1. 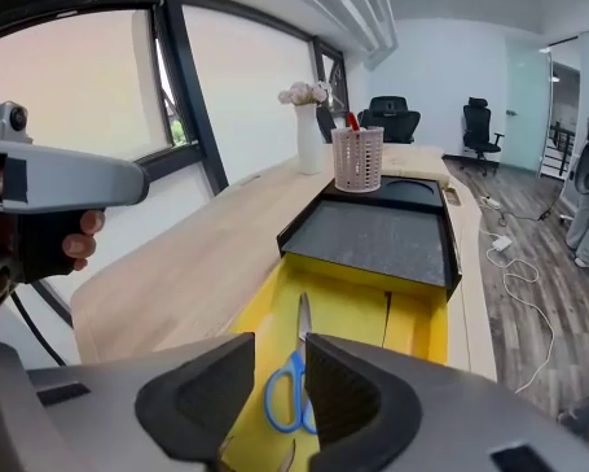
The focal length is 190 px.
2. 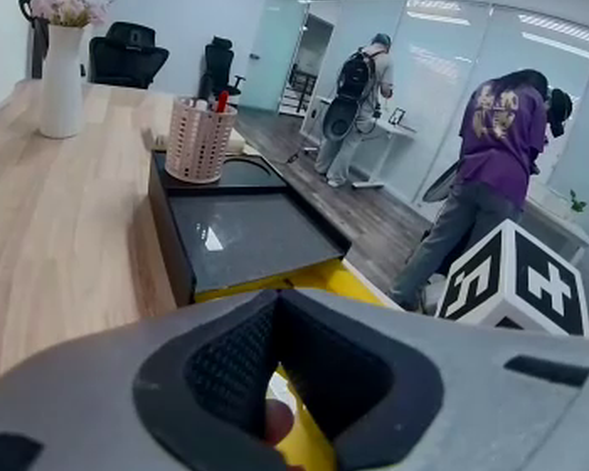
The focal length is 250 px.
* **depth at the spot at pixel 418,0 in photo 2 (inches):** 81.7
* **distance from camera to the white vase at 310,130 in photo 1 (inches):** 24.1
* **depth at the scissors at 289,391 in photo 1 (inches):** 6.1
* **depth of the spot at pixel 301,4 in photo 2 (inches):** 125.5
